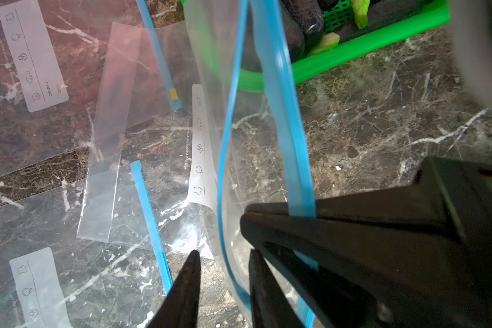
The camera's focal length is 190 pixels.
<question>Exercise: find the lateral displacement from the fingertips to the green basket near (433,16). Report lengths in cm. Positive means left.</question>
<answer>-20.5</answer>
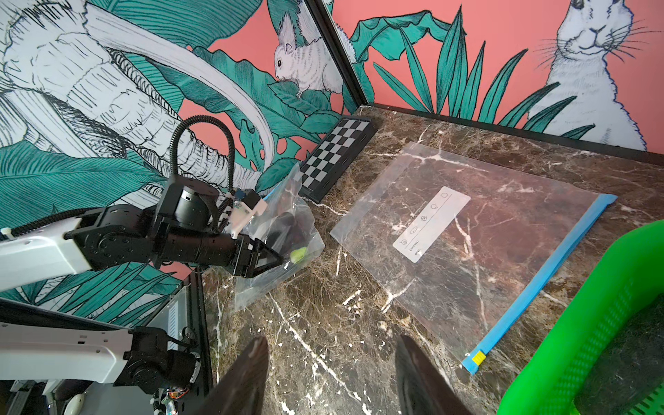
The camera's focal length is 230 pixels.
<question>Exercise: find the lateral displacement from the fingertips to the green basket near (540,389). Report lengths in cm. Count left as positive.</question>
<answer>-16.1</answer>
